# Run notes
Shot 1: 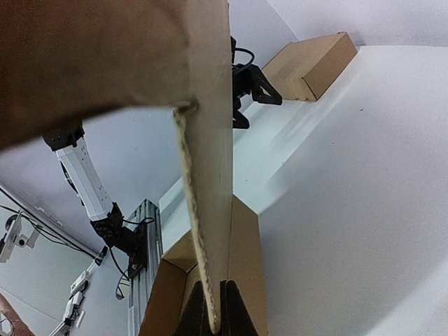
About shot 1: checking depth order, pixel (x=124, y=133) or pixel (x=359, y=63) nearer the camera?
Pixel (x=359, y=63).
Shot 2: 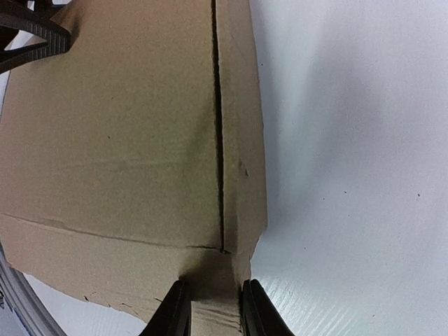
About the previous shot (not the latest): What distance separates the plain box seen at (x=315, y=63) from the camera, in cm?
About 45.4 cm.
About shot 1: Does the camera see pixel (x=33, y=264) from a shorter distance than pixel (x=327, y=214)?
Nope.
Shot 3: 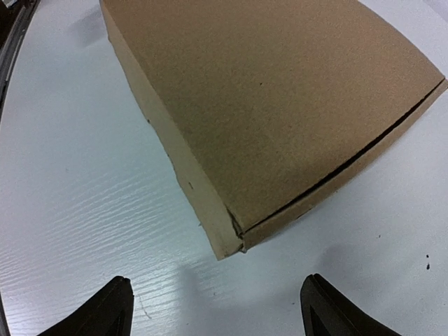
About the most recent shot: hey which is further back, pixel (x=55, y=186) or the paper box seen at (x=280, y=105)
Pixel (x=55, y=186).
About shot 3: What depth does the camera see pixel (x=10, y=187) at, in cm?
About 17.3 cm.
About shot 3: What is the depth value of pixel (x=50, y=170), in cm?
About 17.4 cm.
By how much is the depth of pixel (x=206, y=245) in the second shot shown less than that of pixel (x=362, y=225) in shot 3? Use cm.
5.7 cm.
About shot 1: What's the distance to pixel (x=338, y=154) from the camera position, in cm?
About 33.9 cm.
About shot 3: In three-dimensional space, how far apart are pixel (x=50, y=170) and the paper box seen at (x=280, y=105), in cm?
About 19.0 cm.
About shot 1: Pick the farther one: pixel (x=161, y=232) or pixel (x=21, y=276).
Pixel (x=21, y=276).
